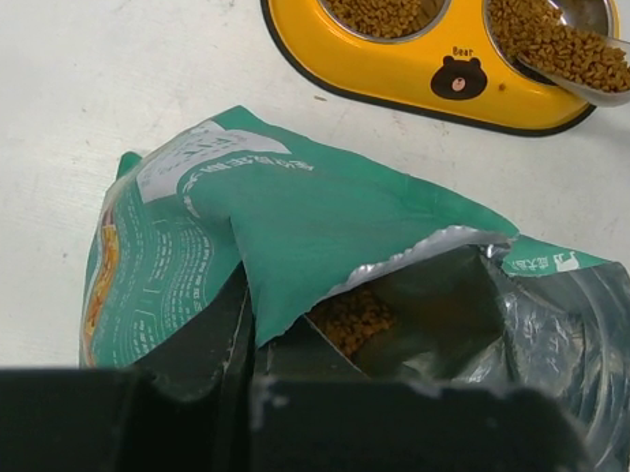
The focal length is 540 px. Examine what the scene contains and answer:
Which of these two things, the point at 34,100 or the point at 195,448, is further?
the point at 34,100

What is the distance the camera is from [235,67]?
49.7 cm

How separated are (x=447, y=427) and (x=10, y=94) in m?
0.52

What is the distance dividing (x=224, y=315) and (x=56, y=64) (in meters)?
0.45

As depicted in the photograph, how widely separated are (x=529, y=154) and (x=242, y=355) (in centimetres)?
53.3

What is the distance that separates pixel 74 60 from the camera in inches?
18.34

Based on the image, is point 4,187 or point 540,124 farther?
point 540,124

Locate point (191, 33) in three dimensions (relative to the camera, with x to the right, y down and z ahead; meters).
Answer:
(-0.116, -0.191, 0.491)

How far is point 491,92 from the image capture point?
51.3cm

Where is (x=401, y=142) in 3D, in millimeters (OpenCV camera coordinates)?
(84, -91, 527)

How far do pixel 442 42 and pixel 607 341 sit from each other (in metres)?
0.39

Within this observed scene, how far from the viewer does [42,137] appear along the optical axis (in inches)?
17.92

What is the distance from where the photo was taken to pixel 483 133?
54.6 centimetres

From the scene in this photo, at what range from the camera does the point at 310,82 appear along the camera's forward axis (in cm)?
51.2

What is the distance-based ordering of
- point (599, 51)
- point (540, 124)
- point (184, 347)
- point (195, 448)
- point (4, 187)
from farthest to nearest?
1. point (540, 124)
2. point (599, 51)
3. point (4, 187)
4. point (184, 347)
5. point (195, 448)

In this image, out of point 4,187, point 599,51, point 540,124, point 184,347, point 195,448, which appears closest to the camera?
point 195,448

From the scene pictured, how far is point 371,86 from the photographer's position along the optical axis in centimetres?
51.2

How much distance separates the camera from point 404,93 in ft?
1.69

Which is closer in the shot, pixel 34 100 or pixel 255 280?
pixel 255 280

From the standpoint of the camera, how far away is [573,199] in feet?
1.84

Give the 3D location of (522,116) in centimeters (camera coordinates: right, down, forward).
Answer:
(20.5, -11.8, 53.6)

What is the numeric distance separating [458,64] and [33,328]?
0.44 meters

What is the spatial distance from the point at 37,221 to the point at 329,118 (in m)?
0.28
